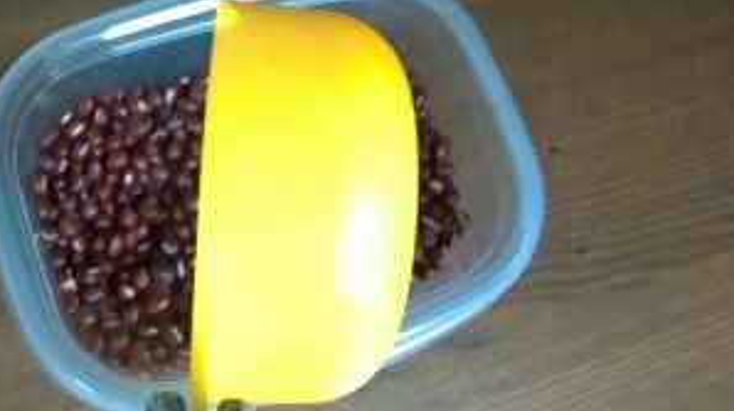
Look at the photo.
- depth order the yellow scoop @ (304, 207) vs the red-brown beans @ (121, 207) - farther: red-brown beans
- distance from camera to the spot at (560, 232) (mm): 343
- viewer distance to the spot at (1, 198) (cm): 20.2
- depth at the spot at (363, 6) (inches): 10.3
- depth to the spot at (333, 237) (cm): 9.2
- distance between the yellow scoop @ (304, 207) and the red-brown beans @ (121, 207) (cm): 17.1
